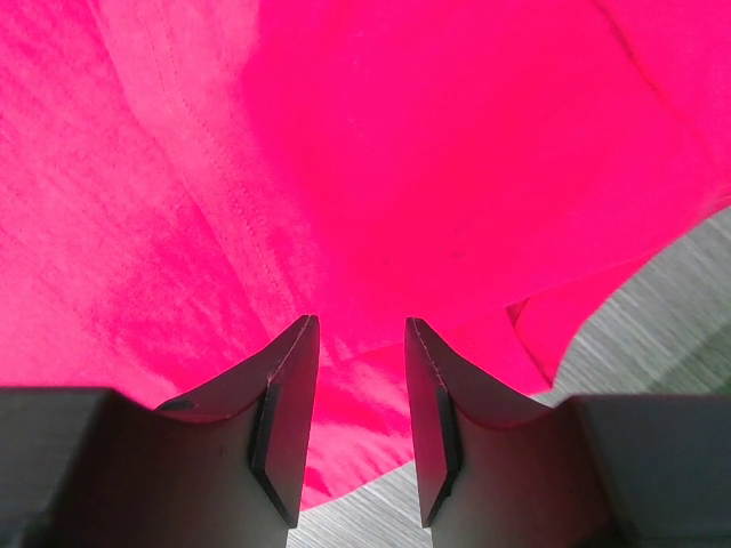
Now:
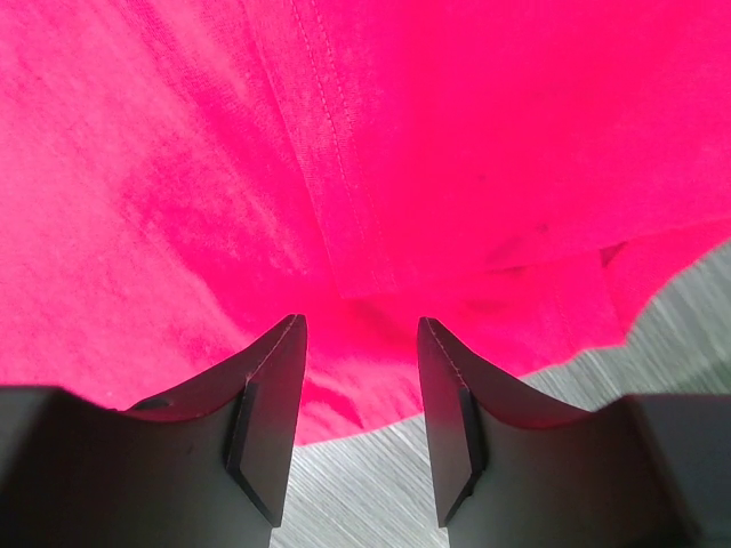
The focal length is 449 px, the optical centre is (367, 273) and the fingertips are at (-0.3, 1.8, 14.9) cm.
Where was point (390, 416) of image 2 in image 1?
[353, 481]
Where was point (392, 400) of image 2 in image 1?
[352, 466]
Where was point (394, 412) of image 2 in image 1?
[356, 478]
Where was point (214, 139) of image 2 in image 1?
[158, 262]
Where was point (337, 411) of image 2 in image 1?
[306, 482]
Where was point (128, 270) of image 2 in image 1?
[106, 380]
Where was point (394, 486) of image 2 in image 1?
[383, 544]
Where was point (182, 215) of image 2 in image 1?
[143, 327]
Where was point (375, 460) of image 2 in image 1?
[359, 521]
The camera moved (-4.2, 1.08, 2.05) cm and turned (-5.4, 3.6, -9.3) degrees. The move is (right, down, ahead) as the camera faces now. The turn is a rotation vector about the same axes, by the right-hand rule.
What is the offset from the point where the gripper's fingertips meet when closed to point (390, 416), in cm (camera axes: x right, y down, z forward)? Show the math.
Match in image 1: (353, 481)
Lens distortion: small
Without the rotation = (353, 481) rotated by (5.4, -3.6, 9.3) degrees = (297, 426)
Parallax in x = 297 − 390 = -93 px
Pixels from centre = 297 − 367 = -70 px
Depth = (focal length × move right − pixels from centre × move ahead) ÷ parallax = (449 × (-4.2) − (-70) × 2.05) ÷ (-93) = (-1885.8 − (-143.5)) ÷ (-93) = -1742.3 ÷ (-93) = 18.7 cm
Right of the camera = (x − centre x) × depth ÷ focal length = (390 − 367) × 18.7 ÷ 449 = 1.0 cm
Down from the camera = (y − centre y) × depth ÷ focal length = (416 − 273) × 18.7 ÷ 449 = 6.0 cm
From the fingertips = (right, down, depth) − fingertips = (1.0, 6.0, 18.7) − (-0.3, 1.8, 14.9) = (1.3, 4.2, 3.8) cm
Would closing now pinch that exact spot? no
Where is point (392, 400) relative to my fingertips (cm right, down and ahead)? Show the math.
Match in image 1: (352, 466)
Lens distortion: small
Without the rotation = (352, 466) rotated by (5.4, -3.6, 9.3) degrees = (298, 412)
Parallax in x = 298 − 392 = -94 px
Pixels from centre = 298 − 367 = -69 px
Depth = (focal length × move right − pixels from centre × move ahead) ÷ parallax = (449 × (-4.2) − (-69) × 2.05) ÷ (-94) = (-1885.8 − (-141.45)) ÷ (-94) = -1744.35 ÷ (-94) = 18.6 cm
Right of the camera = (x − centre x) × depth ÷ focal length = (392 − 367) × 18.6 ÷ 449 = 1.0 cm
Down from the camera = (y − centre y) × depth ÷ focal length = (400 − 273) × 18.6 ÷ 449 = 5.3 cm
From the fingertips = (right, down, depth) − fingertips = (1.0, 5.3, 18.6) − (-0.3, 1.8, 14.9) = (1.3, 3.5, 3.7) cm
Would closing now pinch that exact spot? no
